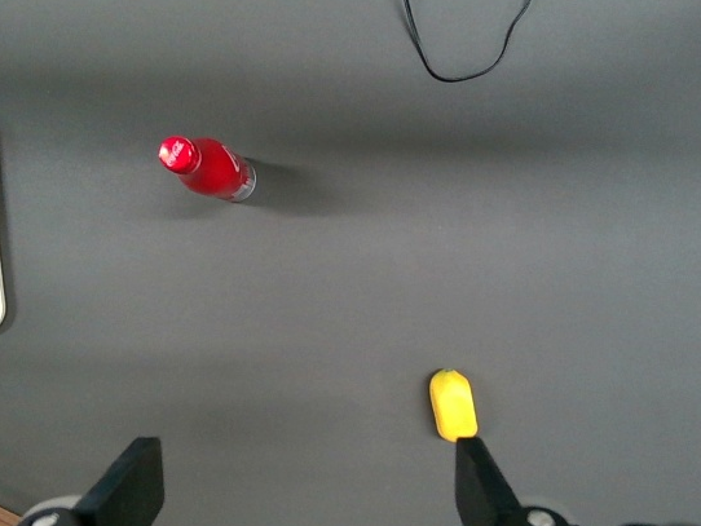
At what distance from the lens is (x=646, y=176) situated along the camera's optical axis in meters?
0.61

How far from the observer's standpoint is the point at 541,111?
59.8 cm

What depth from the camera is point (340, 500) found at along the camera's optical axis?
25.18 inches

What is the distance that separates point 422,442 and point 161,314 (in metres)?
0.35

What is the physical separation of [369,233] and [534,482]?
0.37m

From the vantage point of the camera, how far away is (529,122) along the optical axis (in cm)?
59.9

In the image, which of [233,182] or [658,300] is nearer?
[233,182]

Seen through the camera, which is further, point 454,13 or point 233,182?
point 454,13

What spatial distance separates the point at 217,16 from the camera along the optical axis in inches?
22.94

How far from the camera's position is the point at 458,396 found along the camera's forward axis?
1.918 ft

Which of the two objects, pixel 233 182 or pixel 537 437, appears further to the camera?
pixel 537 437

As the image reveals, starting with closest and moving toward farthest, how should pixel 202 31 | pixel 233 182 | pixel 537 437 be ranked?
pixel 233 182, pixel 202 31, pixel 537 437

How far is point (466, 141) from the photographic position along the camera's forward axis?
1.969ft

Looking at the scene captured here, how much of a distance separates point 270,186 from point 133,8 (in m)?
0.25

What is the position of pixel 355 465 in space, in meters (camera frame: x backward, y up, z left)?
(-0.634, -0.253, -0.005)

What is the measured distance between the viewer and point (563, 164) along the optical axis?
0.60 m

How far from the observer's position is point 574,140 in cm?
60.2

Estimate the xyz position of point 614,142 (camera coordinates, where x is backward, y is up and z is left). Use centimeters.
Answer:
(-60.3, 13.8, -30.3)

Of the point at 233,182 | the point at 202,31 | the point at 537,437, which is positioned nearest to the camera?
the point at 233,182

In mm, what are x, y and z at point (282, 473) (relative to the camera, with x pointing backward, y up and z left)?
(-636, -264, 85)

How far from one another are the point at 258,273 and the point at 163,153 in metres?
0.23

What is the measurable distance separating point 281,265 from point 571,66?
0.40 meters

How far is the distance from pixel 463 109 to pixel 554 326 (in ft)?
0.91
